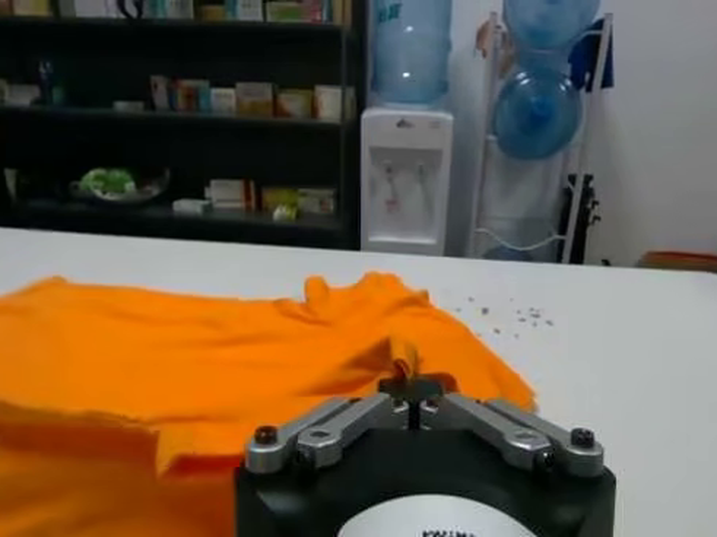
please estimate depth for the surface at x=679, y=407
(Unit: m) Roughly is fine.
The distance between the lens and the surface at x=679, y=407 is 0.38 m.

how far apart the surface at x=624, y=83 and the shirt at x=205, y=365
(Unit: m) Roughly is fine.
The distance from the surface at x=624, y=83 to the shirt at x=205, y=365 is 1.87 m.

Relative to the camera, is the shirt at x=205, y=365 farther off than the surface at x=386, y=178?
No.

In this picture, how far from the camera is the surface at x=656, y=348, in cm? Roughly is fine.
The surface at x=656, y=348 has a depth from the camera of 46 cm.

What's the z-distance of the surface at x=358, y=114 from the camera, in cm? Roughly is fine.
The camera is separated from the surface at x=358, y=114 by 186 cm.

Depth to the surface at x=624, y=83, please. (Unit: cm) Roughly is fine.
The distance between the lens and the surface at x=624, y=83 is 172 cm.

